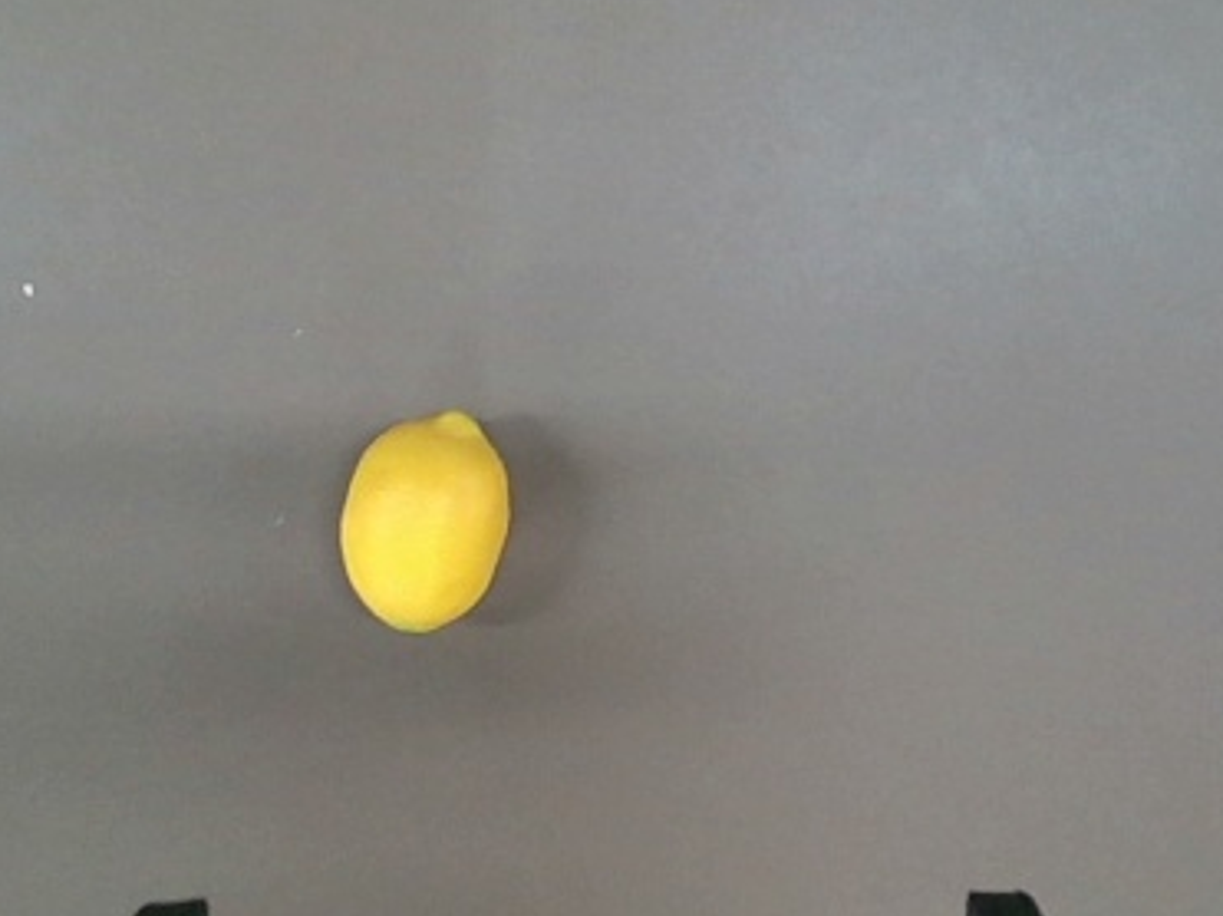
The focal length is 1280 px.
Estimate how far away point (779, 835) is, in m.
0.563
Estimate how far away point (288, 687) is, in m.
0.564
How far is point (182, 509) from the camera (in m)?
0.555
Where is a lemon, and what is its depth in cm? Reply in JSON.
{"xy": [426, 505], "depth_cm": 49.3}
